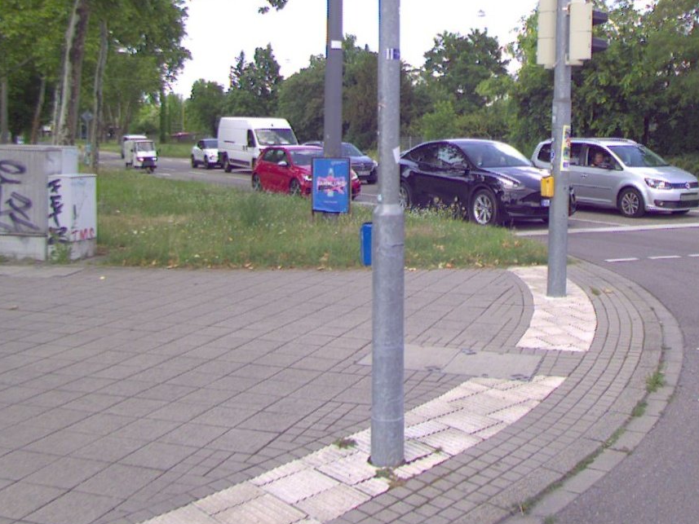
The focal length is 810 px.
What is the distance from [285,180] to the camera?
22.1 meters

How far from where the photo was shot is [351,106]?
68.7 m

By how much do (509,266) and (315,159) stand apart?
15.4 ft

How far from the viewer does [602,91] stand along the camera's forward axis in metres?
37.8

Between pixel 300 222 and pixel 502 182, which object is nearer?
pixel 300 222

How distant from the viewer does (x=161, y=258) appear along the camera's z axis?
10432 mm

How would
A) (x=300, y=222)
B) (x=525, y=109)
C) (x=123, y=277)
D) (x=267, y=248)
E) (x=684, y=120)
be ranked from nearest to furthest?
1. (x=123, y=277)
2. (x=267, y=248)
3. (x=300, y=222)
4. (x=684, y=120)
5. (x=525, y=109)

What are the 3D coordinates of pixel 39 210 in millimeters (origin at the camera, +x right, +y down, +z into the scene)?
(-3898, -659, 10803)

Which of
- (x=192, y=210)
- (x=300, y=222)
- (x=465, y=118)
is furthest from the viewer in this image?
(x=465, y=118)

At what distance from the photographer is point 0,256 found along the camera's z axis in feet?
36.0

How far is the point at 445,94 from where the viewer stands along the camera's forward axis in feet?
243

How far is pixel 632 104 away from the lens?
37747mm

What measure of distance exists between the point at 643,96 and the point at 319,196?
91.6 feet

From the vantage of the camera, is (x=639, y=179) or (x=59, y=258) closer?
(x=59, y=258)

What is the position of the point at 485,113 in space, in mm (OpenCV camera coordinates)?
(12120, -12608, 70149)

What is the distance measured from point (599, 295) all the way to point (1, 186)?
25.0 feet

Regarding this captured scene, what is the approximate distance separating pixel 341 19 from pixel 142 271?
569 cm

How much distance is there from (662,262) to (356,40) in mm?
71523

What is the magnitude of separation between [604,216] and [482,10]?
2747cm

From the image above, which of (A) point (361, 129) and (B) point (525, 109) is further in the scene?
(A) point (361, 129)

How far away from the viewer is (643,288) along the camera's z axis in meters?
8.60

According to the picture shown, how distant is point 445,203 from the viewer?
13917 mm

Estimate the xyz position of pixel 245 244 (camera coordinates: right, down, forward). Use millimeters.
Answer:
(-1319, -240, 10825)
